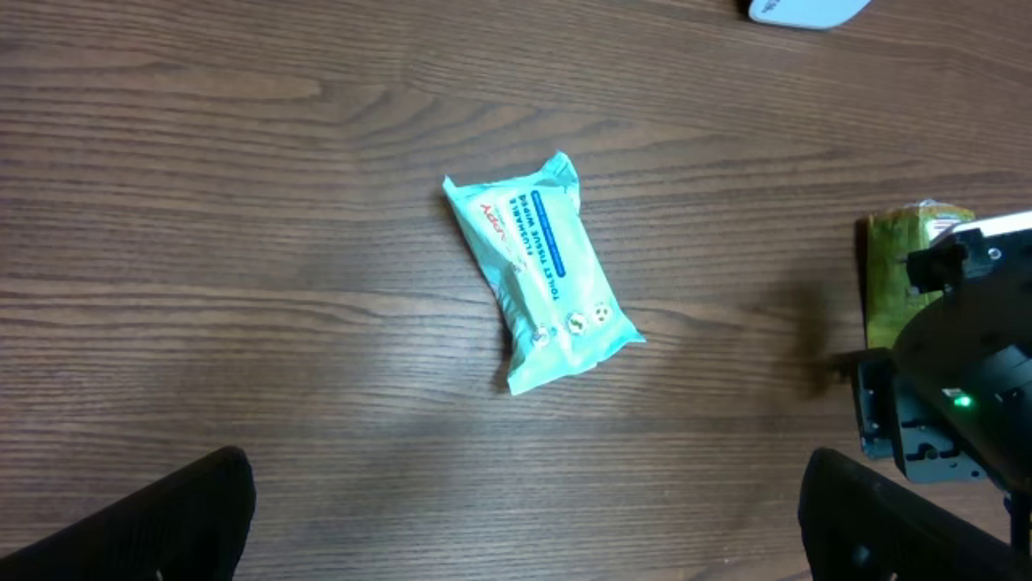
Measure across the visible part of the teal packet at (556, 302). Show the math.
Real span: about 11.3 cm
Edges: (516, 178), (579, 372)
Span in the image = sqrt((579 - 516)^2 + (372 - 178)^2) = 204 px
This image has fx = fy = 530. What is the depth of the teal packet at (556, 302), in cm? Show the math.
Depth = focal length * real span / span in the image = 530 * 11.3 / 204 = 29.4 cm
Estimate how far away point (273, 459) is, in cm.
27.1
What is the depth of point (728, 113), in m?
0.368
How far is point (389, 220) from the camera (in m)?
0.301
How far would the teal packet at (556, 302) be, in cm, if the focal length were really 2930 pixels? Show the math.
Depth = focal length * real span / span in the image = 2930 * 11.3 / 204 = 162.3 cm
